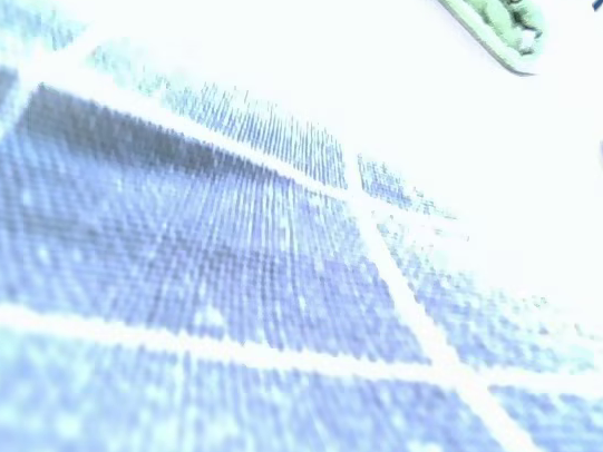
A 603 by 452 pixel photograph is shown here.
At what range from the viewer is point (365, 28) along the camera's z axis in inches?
10.92

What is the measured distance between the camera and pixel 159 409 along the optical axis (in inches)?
4.18

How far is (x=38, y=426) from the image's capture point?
0.09 m

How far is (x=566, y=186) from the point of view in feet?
0.88

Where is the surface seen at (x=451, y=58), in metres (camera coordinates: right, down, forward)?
(0.106, -0.118, 0.309)

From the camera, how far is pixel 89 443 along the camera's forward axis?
0.10m

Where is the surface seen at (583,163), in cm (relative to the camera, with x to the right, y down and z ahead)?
(19.4, -4.3, 30.0)

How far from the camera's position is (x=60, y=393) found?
9.8 cm

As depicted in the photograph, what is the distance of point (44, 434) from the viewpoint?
0.299ft

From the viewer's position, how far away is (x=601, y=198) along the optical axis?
0.28 meters

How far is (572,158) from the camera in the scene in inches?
11.69

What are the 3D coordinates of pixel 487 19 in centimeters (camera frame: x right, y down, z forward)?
(14.3, -15.9, 33.7)
